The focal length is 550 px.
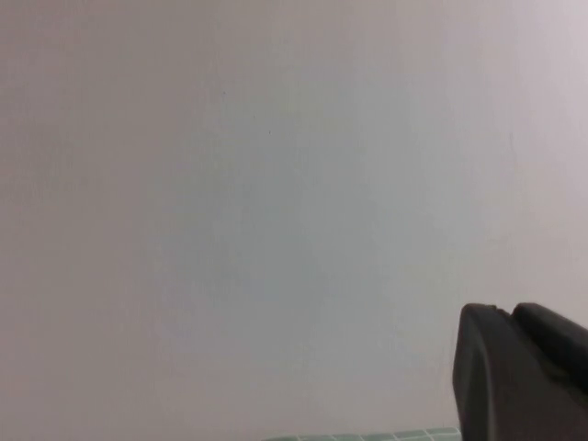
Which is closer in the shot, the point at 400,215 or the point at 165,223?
the point at 165,223

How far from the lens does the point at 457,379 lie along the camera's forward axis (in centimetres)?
11.6

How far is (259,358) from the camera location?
762 millimetres

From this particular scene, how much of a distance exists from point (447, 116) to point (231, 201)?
1.062 ft

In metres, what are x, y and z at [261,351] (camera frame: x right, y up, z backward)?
(-0.036, -0.169, -0.762)

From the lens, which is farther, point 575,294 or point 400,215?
point 575,294

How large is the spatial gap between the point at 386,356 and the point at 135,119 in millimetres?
469

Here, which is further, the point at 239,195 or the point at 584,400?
the point at 239,195

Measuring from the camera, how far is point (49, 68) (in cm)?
68.5

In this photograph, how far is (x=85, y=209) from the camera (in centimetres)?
70.6

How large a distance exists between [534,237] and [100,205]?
1.991ft

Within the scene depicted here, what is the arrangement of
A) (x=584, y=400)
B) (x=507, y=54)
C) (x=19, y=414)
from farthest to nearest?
1. (x=507, y=54)
2. (x=19, y=414)
3. (x=584, y=400)

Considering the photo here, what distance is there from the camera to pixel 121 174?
0.71 meters

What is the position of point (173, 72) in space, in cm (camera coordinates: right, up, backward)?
(-14.5, 19.8, -70.8)

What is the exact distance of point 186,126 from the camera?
2.348 feet

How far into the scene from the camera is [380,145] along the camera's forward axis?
0.76m

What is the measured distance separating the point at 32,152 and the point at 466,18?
0.59m

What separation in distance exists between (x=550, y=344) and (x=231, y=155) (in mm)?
655

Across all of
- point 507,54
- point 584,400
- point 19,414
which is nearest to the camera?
point 584,400

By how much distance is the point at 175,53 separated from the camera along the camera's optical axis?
706 millimetres

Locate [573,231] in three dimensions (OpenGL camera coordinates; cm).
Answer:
(42.0, -0.5, -82.7)

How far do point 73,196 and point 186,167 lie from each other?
0.472ft

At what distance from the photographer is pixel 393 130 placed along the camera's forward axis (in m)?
0.77
